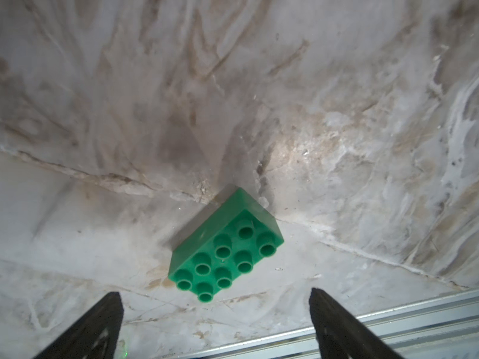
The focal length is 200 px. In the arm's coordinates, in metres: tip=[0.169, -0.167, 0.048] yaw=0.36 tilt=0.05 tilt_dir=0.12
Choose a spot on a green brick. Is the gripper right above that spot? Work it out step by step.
Green brick: pixel (225, 249)
Spot straight below the gripper: (214, 265)
Error right in the image ≈ 0.007 m
Error up in the image ≈ 0.009 m
Image right, in the arm's axes = (cos(yaw), sin(yaw)) = (cos(0.36), sin(0.36)) = (0.936, 0.352)
Image up, in the arm's axes = (-sin(yaw), cos(yaw)) = (-0.352, 0.936)
Move = error right × image right + error up × image up = 0.007 × (0.936, 0.352) + 0.009 × (-0.352, 0.936) = (0.003, 0.011) m
New position = tip + move = (0.169, -0.167) + (0.003, 0.011) = (0.172, -0.156) m
Distance to move = √(0.003² + 0.011²) = 0.011 m
Lined up (within 0.02 m)? 0.011 < 0.02, so yes
